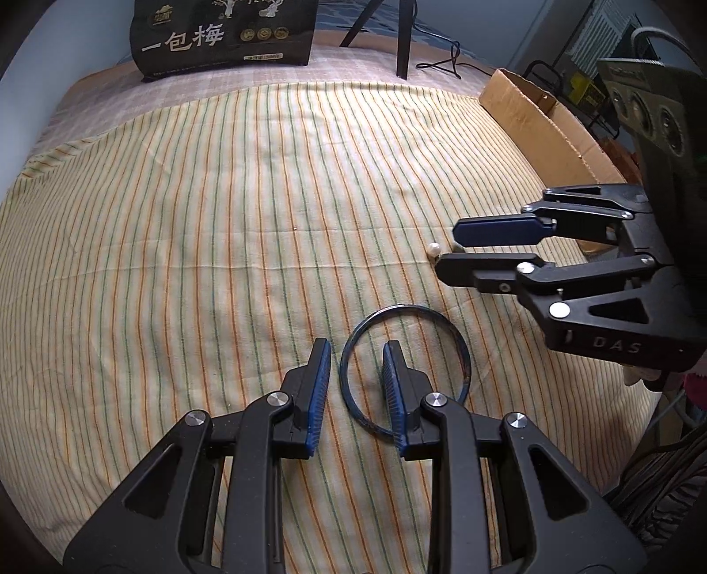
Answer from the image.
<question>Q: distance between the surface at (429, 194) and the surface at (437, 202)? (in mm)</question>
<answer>Roughly 8 millimetres in a straight line.</answer>
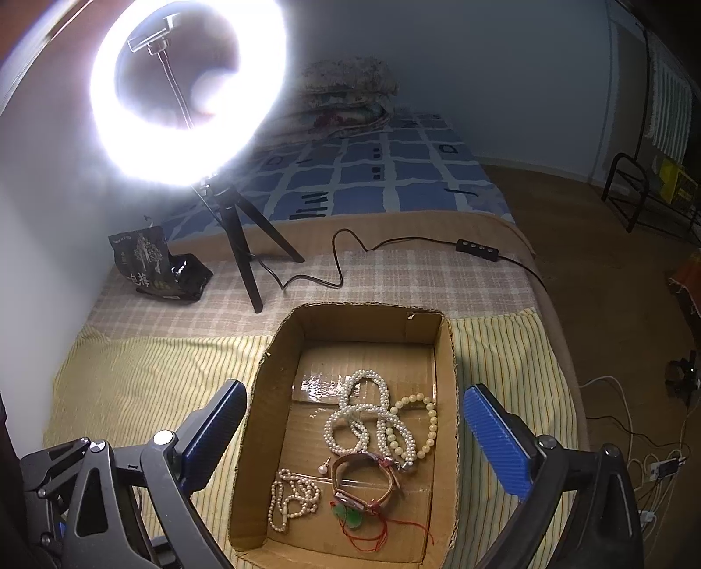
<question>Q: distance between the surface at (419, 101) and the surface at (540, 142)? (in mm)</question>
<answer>Roughly 799 millimetres in a straight line.</answer>
